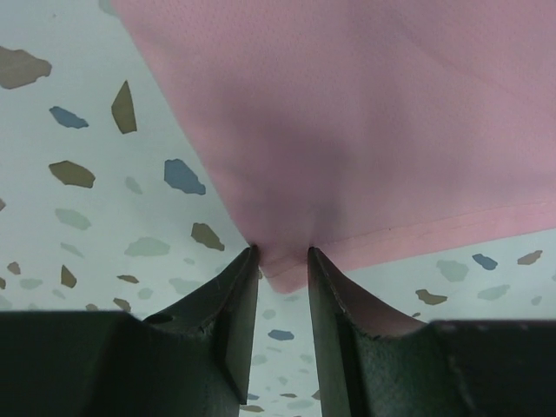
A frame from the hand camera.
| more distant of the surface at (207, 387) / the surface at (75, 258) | the surface at (75, 258) |
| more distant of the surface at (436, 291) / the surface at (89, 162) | the surface at (436, 291) |
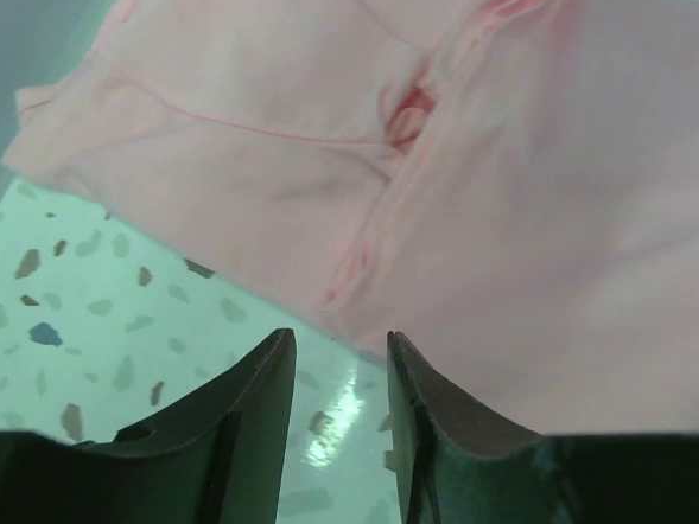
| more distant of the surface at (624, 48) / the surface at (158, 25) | the surface at (158, 25) |
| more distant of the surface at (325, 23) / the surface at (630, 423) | the surface at (325, 23) |
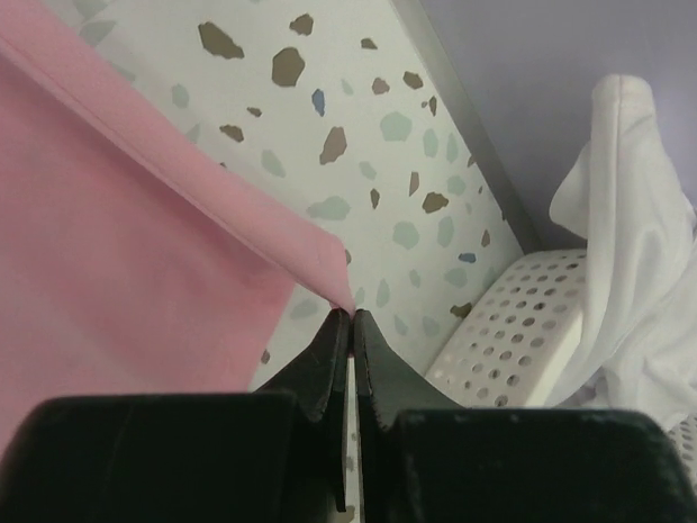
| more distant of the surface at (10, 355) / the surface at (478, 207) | the surface at (478, 207) |
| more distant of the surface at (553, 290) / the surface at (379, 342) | the surface at (553, 290) |
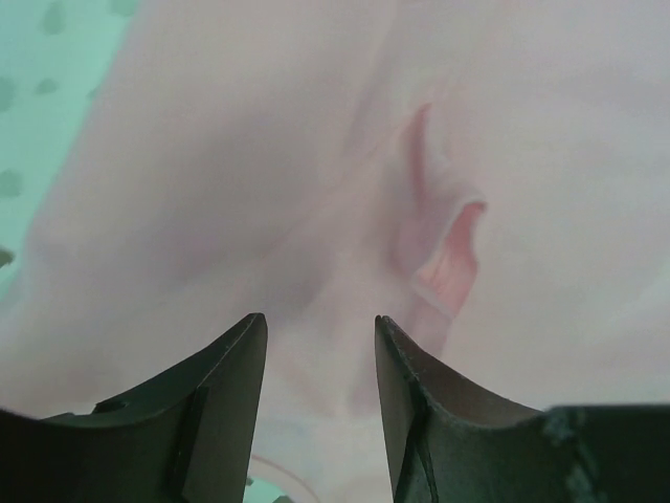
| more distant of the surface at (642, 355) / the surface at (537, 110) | the surface at (642, 355) |
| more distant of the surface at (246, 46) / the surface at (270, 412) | the surface at (270, 412) |
